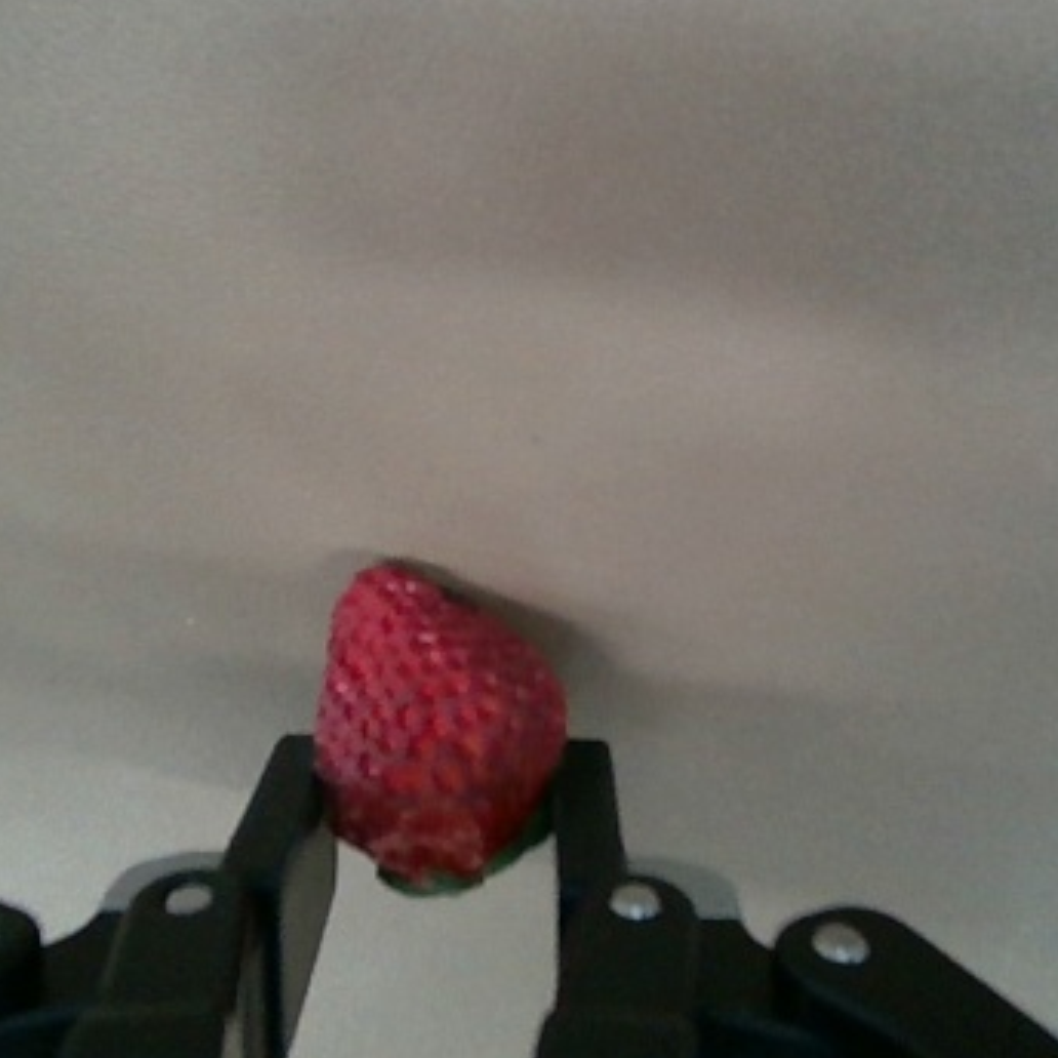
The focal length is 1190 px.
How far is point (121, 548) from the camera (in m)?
0.159
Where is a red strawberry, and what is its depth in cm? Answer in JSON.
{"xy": [441, 724], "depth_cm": 13.8}
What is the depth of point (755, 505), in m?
0.147
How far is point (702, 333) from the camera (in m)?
0.139
